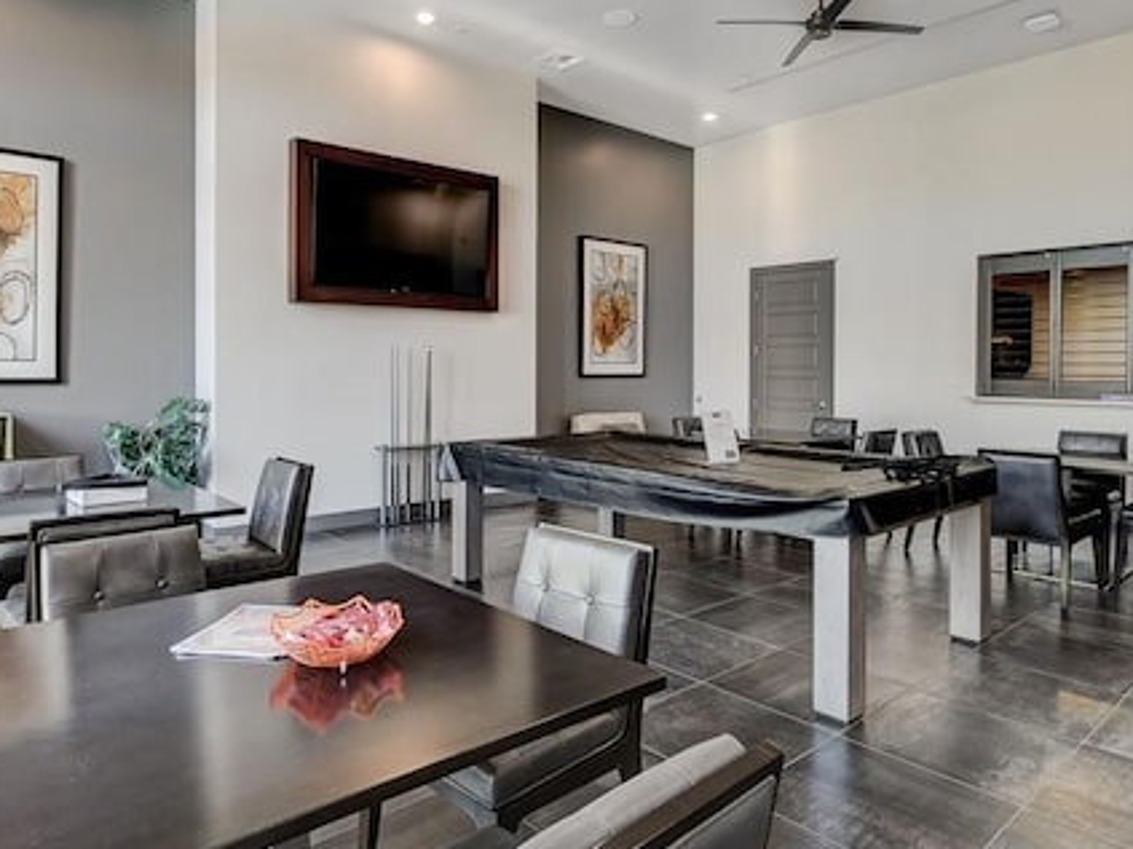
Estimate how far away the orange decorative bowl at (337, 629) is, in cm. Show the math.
Edge pixels: (271, 635), (406, 621)
Physical span ~ 28.5 cm
Apparent span = sqrt((406 - 271)**2 + (635 - 621)**2) = 136 px
Focal length ~ 770 px
Depth = focal length * physical span / apparent span = 770 * 28.5 / 136 = 161.4 cm
